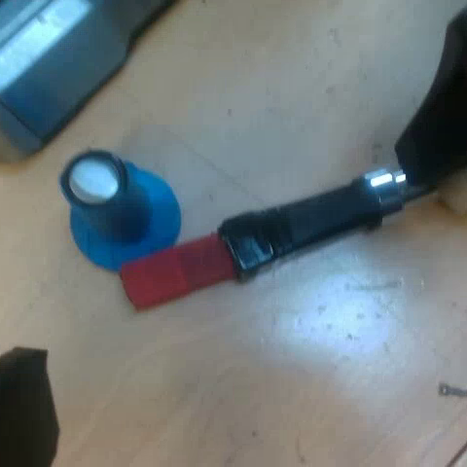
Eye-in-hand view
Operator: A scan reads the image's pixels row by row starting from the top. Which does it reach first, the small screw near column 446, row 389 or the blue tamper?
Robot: the blue tamper
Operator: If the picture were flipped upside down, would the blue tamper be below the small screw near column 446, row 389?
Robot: yes
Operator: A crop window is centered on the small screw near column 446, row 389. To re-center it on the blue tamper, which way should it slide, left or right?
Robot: left
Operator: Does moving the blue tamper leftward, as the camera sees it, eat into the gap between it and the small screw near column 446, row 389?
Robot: no
